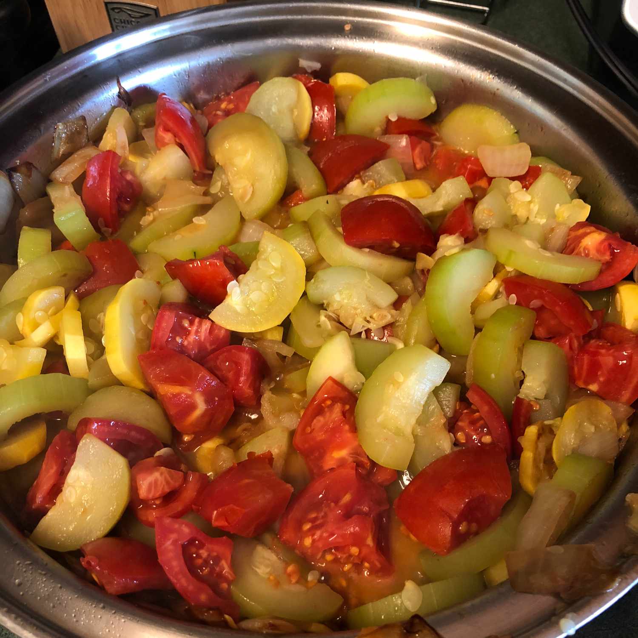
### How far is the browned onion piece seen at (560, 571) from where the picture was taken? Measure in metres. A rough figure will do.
~0.32m

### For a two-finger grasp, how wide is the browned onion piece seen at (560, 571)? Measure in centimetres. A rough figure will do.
~2cm

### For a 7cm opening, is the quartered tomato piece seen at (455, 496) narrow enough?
yes

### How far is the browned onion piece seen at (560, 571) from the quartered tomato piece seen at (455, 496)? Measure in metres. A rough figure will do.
~0.05m

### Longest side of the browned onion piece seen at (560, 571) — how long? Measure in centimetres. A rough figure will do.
~4cm

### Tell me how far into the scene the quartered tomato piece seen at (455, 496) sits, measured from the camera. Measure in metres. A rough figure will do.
~0.35m

